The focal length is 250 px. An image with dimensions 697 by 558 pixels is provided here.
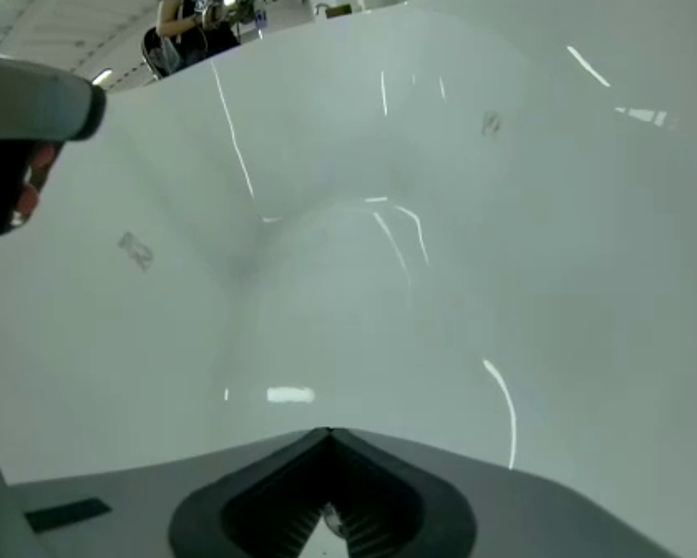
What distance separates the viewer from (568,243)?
0.190 meters

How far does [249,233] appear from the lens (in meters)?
0.592

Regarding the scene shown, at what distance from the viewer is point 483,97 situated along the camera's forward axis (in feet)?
0.867

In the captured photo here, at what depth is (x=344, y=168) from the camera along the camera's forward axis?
0.624 m

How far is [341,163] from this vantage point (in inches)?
24.35

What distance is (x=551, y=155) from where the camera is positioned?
188mm

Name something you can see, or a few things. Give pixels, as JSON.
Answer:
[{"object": "person", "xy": [199, 9]}]

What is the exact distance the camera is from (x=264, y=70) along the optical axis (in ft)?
1.578

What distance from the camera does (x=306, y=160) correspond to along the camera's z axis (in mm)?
603

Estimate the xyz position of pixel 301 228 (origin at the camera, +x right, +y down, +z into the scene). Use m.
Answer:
(-0.115, -0.125, 0.606)
